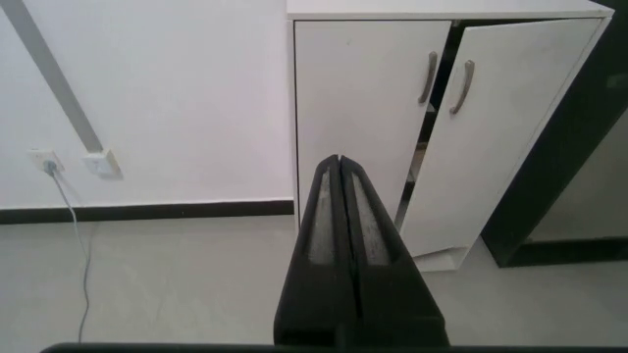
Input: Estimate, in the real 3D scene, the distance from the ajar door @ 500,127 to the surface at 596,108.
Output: approximately 23.3 cm
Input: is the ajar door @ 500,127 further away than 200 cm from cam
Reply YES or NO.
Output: NO
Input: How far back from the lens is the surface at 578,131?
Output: approximately 71.9 cm
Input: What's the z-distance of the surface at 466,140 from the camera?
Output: approximately 65.2 cm
